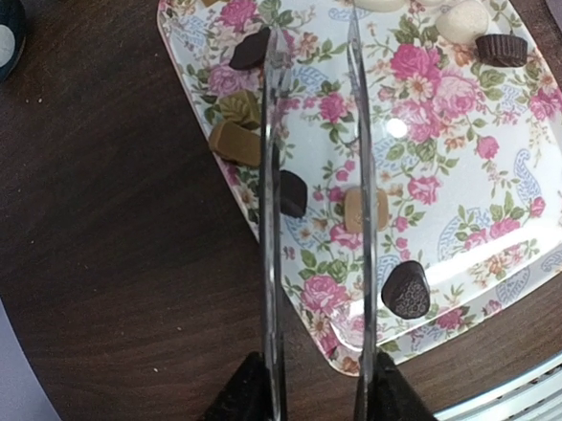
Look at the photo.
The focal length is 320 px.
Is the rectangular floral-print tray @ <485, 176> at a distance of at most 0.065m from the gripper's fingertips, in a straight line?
no
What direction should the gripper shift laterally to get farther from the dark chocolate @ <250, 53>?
right
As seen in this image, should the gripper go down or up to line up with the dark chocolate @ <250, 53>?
up
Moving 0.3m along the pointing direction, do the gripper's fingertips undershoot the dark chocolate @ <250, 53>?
no
